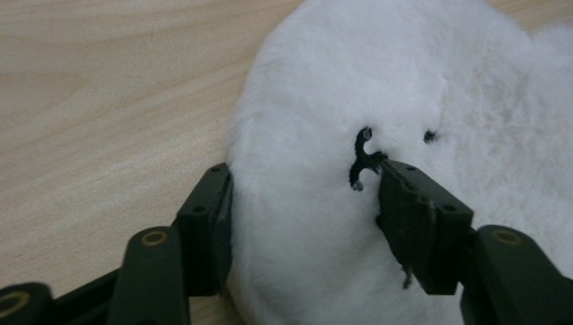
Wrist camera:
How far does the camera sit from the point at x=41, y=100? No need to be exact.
11 centimeters
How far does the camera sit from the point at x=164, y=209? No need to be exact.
10 centimeters
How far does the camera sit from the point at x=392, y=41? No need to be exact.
13 centimeters
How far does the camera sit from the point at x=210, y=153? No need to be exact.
10 centimeters
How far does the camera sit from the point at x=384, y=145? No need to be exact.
11 centimeters
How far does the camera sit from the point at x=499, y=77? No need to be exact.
14 centimeters
